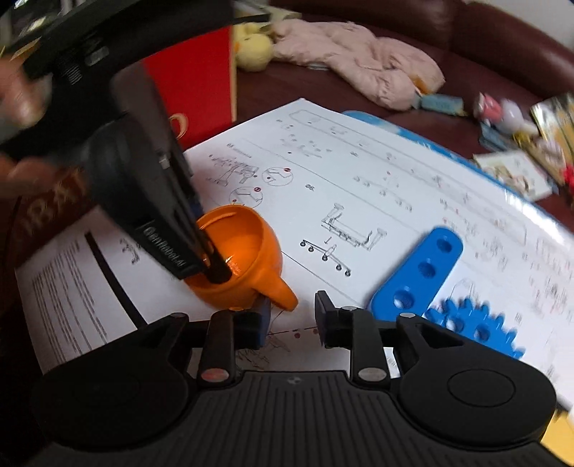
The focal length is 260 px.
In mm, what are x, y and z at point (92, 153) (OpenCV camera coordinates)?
(-71, -26, 70)

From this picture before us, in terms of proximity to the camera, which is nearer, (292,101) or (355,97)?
(292,101)

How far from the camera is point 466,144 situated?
48.3cm

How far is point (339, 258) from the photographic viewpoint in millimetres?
231

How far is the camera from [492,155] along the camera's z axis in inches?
16.57

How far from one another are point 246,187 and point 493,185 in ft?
1.19

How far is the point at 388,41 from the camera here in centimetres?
70.9

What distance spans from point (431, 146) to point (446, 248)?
24.4 cm

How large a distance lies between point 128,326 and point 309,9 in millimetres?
1306

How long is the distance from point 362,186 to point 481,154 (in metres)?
0.37

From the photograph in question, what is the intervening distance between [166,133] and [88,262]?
0.524 ft

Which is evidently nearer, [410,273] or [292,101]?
[410,273]

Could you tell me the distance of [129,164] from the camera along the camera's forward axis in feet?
0.24

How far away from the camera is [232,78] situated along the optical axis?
12.24 inches

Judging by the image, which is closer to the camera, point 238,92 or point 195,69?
point 195,69

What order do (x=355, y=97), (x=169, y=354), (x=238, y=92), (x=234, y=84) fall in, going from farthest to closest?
(x=355, y=97) → (x=238, y=92) → (x=234, y=84) → (x=169, y=354)

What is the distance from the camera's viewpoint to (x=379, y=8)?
72.3 centimetres

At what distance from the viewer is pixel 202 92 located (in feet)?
0.96

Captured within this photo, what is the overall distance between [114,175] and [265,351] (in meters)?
0.15

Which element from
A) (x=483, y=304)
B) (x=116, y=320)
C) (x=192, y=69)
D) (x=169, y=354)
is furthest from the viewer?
(x=192, y=69)

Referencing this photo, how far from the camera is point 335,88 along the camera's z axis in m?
0.59

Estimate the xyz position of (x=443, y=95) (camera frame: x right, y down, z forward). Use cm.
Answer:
(47.5, -43.0, 68.9)

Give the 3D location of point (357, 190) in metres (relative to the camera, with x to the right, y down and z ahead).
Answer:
(0.069, -0.044, 0.294)
